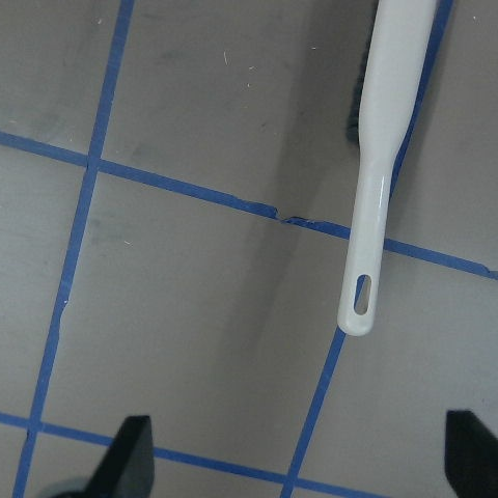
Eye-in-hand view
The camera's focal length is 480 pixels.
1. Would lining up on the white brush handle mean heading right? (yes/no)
yes
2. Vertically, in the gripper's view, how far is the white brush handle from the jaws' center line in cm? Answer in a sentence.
Nudge it 19.8 centimeters up.
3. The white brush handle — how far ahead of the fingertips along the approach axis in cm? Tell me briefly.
The white brush handle: 18.6 centimeters.
